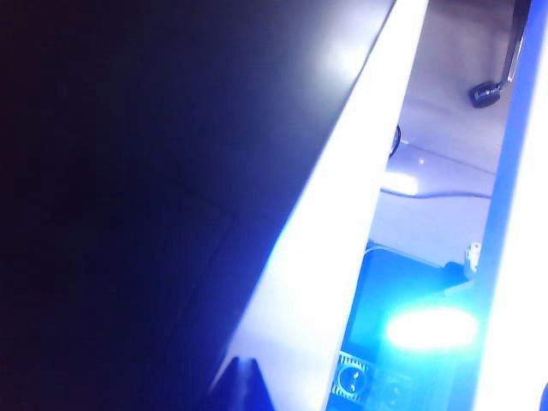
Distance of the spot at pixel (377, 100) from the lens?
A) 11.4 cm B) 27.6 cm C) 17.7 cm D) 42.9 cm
C)
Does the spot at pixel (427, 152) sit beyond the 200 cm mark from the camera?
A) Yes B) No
B)
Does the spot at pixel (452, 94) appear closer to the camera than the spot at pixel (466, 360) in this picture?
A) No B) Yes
A)
